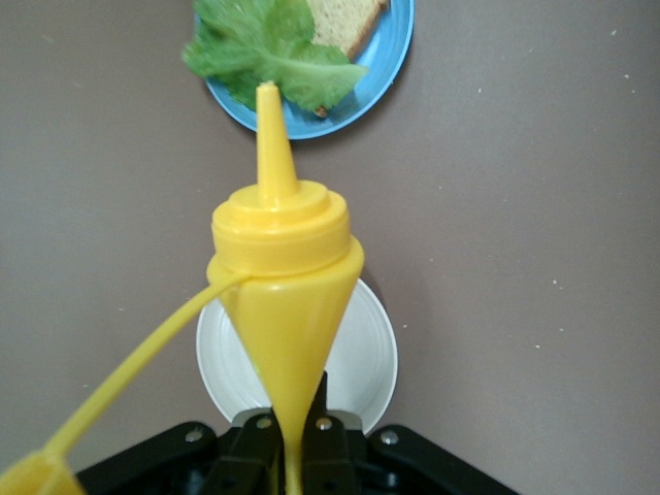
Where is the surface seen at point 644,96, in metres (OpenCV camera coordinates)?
(0.243, -0.119, 0.309)

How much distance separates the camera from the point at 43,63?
0.410m

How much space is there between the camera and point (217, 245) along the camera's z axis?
0.350ft

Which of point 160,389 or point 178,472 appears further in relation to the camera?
point 160,389

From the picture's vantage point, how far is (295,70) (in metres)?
0.322

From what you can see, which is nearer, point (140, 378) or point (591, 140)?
point (591, 140)

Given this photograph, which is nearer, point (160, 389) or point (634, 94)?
point (634, 94)

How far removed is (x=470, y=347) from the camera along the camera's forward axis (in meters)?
0.361

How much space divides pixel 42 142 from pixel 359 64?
0.346m

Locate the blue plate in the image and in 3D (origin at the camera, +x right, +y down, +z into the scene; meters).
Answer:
[384,70], at (0.042, -0.145, 0.323)

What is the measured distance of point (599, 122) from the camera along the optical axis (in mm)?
317

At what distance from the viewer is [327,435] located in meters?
0.112

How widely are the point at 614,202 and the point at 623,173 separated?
24 mm

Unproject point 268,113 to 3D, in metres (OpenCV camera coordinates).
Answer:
(-0.017, -0.035, 0.103)

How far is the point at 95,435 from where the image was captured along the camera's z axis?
1.512 feet

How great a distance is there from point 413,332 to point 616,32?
29.2 centimetres

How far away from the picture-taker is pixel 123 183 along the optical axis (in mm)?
410

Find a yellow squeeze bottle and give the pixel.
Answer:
[284,279]

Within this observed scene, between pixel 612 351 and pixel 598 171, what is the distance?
0.500ft
